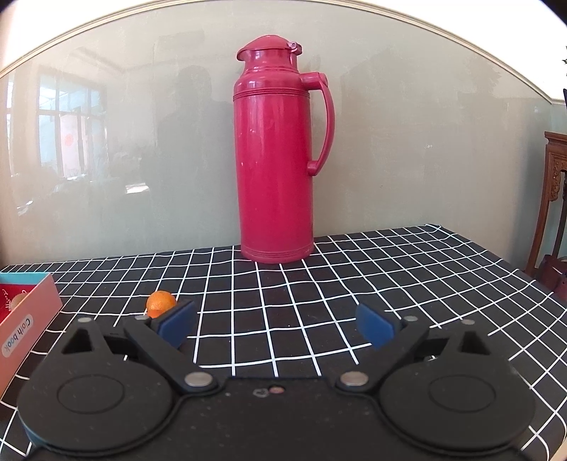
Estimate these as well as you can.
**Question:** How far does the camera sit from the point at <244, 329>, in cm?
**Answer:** It's 27.4 cm away.

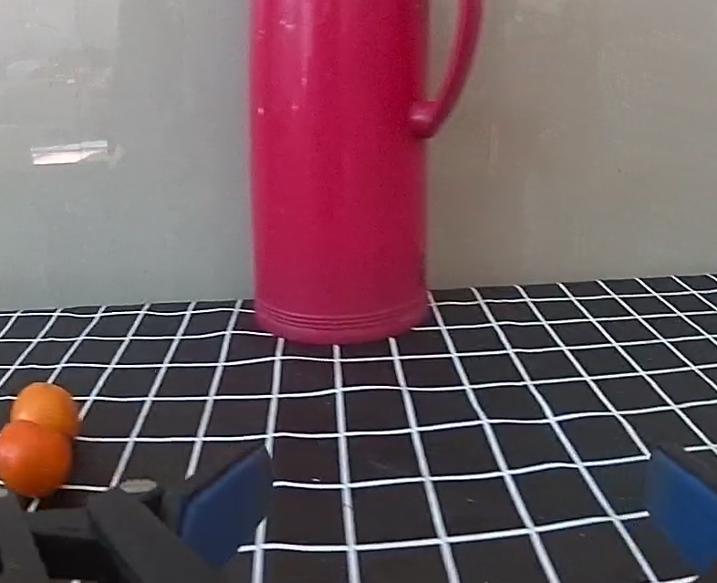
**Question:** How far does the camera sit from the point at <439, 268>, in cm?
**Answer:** It's 57.6 cm away.

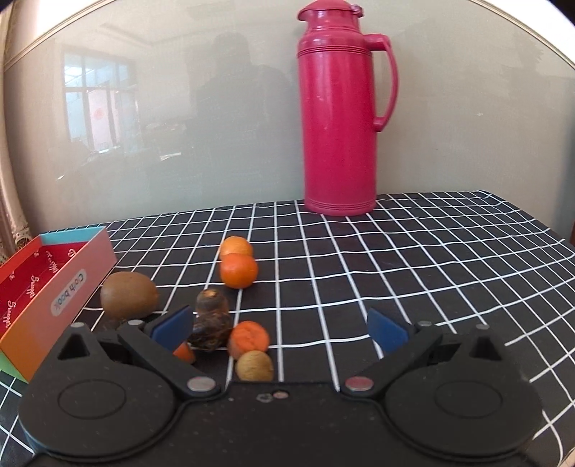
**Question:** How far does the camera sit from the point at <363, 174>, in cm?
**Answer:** It's 40.5 cm away.

